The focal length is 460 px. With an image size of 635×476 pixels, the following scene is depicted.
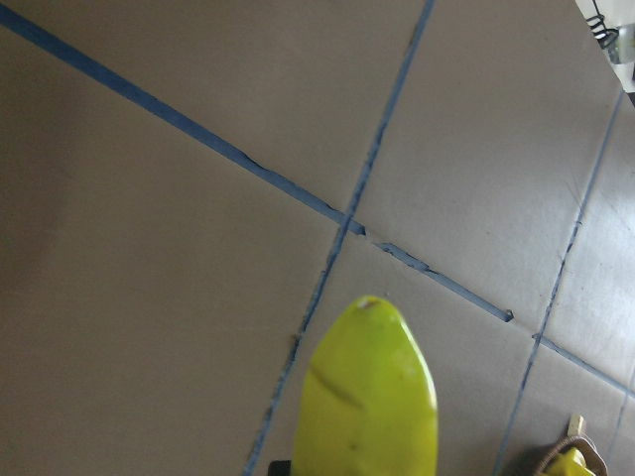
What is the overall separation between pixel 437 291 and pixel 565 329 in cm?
31.9

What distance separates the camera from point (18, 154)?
10.20 inches

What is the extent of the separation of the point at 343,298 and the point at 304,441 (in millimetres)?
298

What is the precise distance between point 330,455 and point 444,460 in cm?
50.3

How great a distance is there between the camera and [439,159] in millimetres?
470

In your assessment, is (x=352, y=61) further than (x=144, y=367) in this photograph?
Yes

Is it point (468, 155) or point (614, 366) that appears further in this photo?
point (614, 366)

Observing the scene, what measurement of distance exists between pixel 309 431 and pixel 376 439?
1.8 cm

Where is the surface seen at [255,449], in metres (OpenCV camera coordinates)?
(-0.052, 0.174, 0.384)

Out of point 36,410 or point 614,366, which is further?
point 614,366

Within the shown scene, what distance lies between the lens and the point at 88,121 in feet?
0.912

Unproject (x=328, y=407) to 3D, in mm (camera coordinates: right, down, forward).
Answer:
(3, 42, 117)

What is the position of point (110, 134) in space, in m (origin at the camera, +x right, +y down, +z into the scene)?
(-0.128, -0.066, 0.286)

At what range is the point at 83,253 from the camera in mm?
287

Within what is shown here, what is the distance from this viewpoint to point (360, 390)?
0.114m

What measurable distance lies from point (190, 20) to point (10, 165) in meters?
0.144

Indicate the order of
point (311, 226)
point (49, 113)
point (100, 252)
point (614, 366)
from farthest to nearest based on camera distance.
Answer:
point (614, 366) → point (311, 226) → point (100, 252) → point (49, 113)

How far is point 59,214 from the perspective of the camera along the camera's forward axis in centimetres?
27.6

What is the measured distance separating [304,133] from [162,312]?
0.174 meters

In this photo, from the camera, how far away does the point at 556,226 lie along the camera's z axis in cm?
63.2

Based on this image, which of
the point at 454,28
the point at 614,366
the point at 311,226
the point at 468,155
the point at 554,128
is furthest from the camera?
the point at 614,366

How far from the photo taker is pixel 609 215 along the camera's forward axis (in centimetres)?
73.0

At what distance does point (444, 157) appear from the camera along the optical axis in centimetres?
47.5
